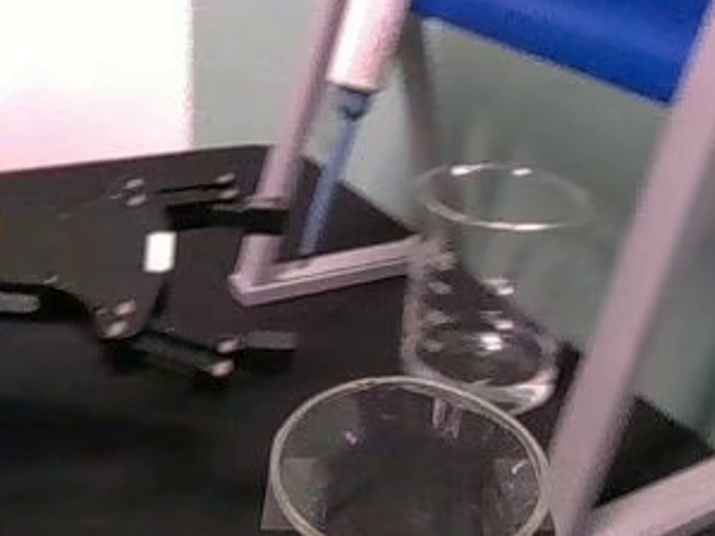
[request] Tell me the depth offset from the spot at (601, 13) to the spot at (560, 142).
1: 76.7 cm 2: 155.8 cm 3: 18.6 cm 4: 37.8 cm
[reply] 3: 18.6 cm
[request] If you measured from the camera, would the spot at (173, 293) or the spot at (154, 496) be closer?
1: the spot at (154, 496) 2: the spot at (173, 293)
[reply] 1: the spot at (154, 496)
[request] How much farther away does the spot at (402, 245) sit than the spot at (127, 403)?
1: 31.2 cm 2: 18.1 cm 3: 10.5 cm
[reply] 2: 18.1 cm
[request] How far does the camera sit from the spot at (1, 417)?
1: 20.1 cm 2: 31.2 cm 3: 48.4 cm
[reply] 3: 48.4 cm
